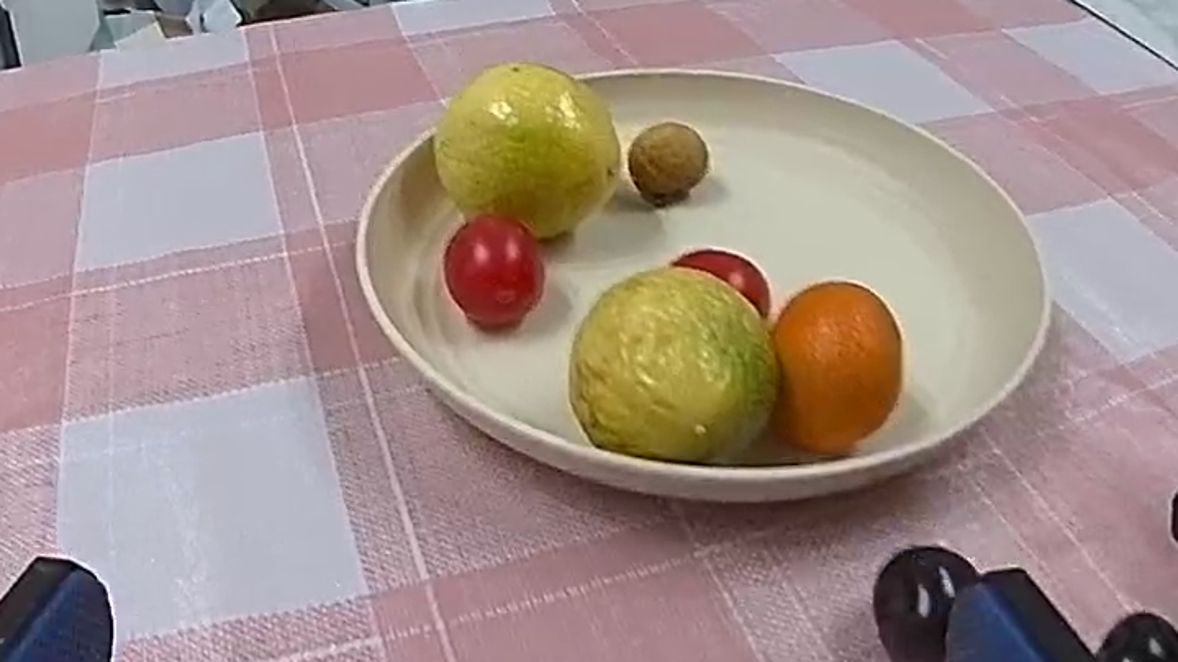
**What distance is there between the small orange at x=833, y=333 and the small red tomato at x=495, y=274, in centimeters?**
9.0 centimeters

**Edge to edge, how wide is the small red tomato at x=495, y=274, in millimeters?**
29 millimeters

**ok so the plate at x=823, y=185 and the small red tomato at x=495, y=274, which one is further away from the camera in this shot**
the plate

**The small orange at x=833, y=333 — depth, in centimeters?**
22.2 centimeters

